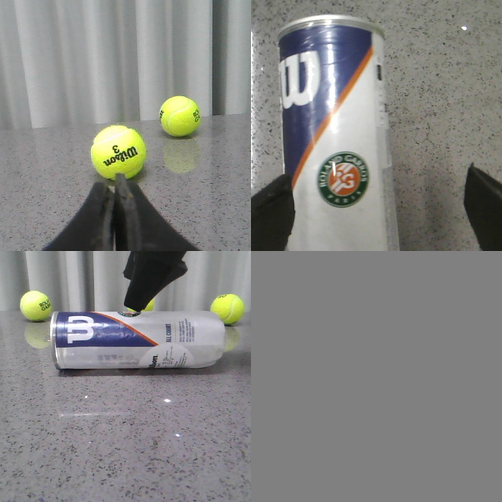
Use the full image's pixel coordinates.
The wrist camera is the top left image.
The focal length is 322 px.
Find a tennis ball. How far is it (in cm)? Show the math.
Position in the image: (118, 151)
Edges: (90, 152), (146, 152)
Apparent size = 146 - 90 = 56 px
Actual size ≈ 6.8 cm
Distance = focal length × actual size / apparent size = 322 × 6.8 / 56 = 39.1 cm
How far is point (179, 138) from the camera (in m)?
0.542
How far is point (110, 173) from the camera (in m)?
0.379
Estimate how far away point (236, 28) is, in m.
0.623
